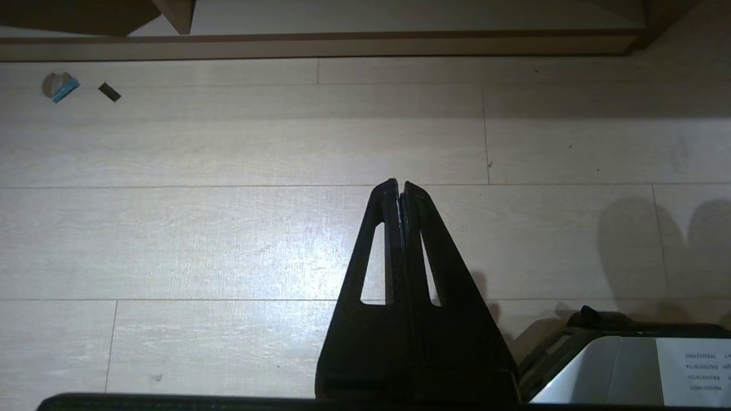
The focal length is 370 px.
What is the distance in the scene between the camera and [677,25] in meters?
0.698

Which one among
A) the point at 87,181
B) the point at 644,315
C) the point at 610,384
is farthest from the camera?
the point at 87,181

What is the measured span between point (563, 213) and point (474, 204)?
0.153 meters

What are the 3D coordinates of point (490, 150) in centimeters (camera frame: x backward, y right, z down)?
(-66.3, 22.0, -10.2)

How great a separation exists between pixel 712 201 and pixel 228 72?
2.940 ft

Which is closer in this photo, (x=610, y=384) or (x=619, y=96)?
(x=610, y=384)

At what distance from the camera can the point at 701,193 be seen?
642 mm

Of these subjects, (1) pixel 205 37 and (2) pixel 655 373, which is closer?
(2) pixel 655 373

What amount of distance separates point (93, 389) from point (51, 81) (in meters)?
0.568

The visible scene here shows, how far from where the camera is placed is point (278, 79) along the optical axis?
0.695m

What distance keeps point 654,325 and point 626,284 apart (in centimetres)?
26.6

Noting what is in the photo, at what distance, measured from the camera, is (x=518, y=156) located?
2.167 feet

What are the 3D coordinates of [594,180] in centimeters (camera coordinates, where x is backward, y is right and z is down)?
(-65.0, 39.8, -4.9)

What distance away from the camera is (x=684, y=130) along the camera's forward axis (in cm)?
66.2

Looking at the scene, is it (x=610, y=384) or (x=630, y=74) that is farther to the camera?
(x=630, y=74)

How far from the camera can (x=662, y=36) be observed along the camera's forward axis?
696 mm

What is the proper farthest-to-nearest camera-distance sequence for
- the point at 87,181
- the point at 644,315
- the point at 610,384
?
the point at 87,181, the point at 644,315, the point at 610,384

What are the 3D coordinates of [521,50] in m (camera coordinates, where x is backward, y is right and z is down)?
(-0.678, 0.281, -0.289)

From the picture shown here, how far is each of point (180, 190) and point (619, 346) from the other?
26.56 inches

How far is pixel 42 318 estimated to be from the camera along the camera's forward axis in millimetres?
622

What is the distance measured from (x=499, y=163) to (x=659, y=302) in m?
0.347

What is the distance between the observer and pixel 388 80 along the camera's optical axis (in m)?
0.691

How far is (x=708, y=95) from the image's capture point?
0.672 metres
